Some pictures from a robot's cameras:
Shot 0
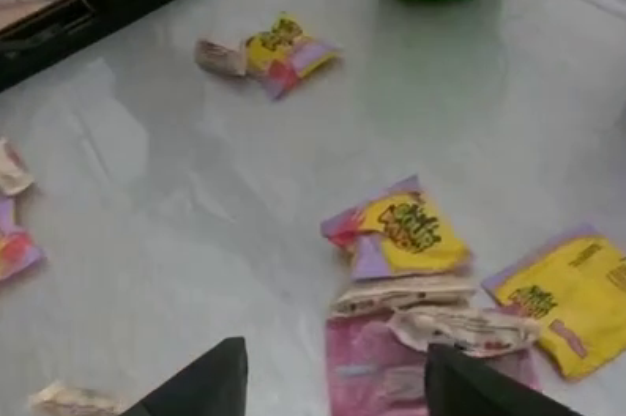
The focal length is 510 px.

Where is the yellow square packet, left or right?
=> Right.
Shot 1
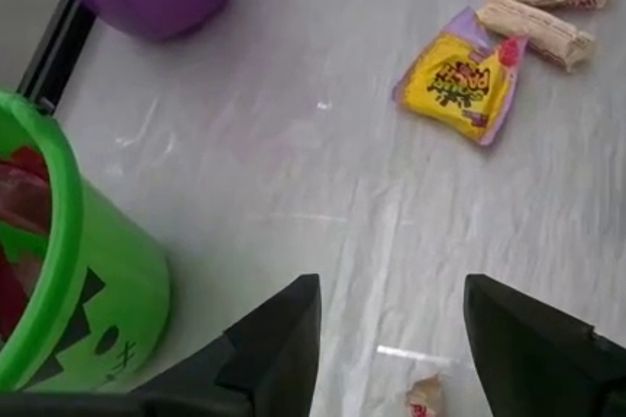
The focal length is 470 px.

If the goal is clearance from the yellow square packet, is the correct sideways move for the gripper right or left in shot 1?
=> Left.
